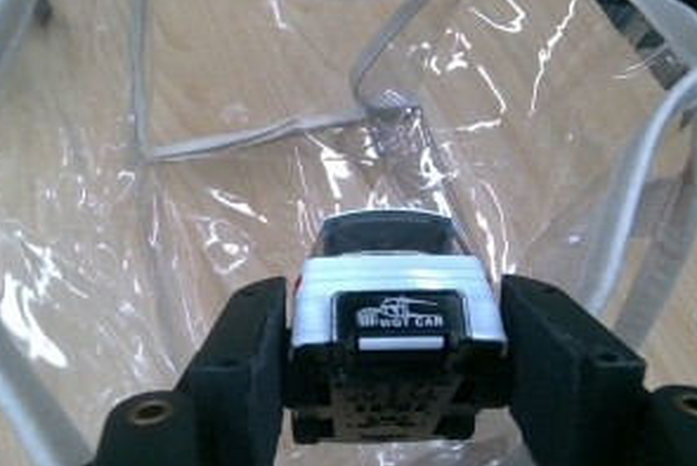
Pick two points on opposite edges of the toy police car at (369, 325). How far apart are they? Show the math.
Real span ~ 3.8 cm
Edges: (291, 328), (499, 322)
Span in pixels = sqrt((499 - 291)**2 + (328 - 322)**2) = 208 px
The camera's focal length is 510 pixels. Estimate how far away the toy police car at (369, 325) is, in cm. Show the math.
Depth = focal length * real span / span in pixels = 510 * 3.8 / 208 = 9.3 cm
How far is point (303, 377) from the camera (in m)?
0.09
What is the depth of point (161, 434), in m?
0.06
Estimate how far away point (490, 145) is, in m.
0.35
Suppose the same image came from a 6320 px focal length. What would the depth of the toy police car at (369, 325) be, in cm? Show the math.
Depth = focal length * real span / span in pixels = 6320 * 3.8 / 208 = 115.5 cm
